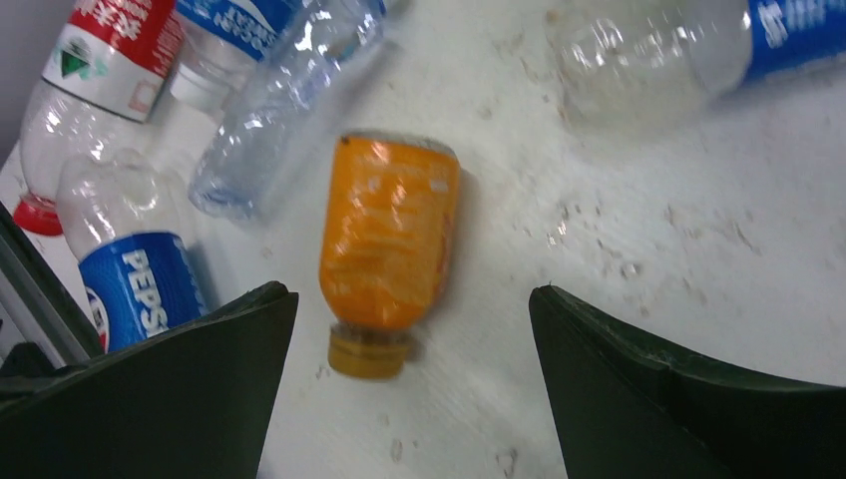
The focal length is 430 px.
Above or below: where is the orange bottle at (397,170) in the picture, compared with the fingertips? above
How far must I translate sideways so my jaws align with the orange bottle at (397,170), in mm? 7mm to the left
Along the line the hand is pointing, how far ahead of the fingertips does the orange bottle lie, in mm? 64mm
